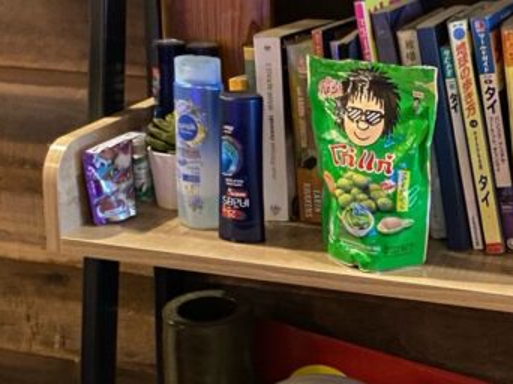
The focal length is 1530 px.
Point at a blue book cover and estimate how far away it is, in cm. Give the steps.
Location: (495, 107)
Opposite edges: (489, 6), (509, 248)
Size in the image = √((509 - 489)² + (248 - 6)²) = 243 px
Actual size ≈ 17.7 cm
Distance from the camera = focal length × actual size / size in the image = 1530 × 17.7 / 243 = 111.4 cm
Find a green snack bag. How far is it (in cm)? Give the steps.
Location: (372, 159)
Opposite edges: (366, 65), (383, 272)
Size in the image = √((383 - 366)² + (272 - 65)²) = 208 px
Actual size ≈ 15.0 cm
Distance from the camera = focal length × actual size / size in the image = 1530 × 15.0 / 208 = 110.3 cm
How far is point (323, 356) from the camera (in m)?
1.388
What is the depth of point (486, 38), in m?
1.104
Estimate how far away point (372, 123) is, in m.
1.100
